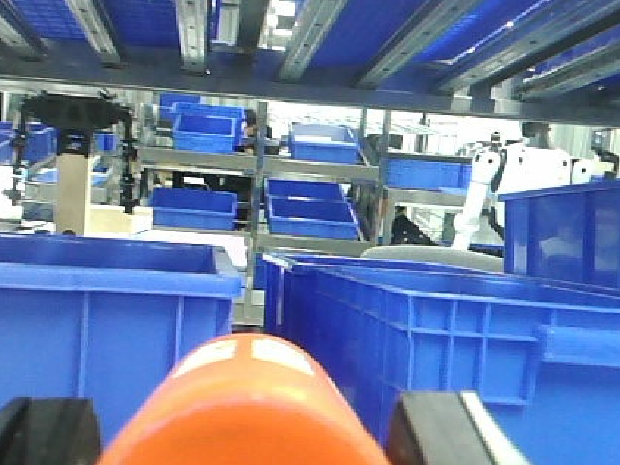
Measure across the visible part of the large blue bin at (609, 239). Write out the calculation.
Real size ≈ 13.6 cm
Opposite edges: (609, 181), (609, 286)
Size in the image = 286 - 181 = 105 px
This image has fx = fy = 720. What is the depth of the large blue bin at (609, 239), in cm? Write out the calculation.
Distance from the camera = focal length · real size / size in the image = 720 · 13.6 / 105 = 93.3 cm
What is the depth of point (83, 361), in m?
0.512
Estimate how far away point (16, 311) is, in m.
0.504
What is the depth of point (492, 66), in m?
1.091
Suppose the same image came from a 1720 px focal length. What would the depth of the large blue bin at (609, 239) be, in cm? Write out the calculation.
Distance from the camera = focal length · real size / size in the image = 1720 · 13.6 / 105 = 222.8 cm
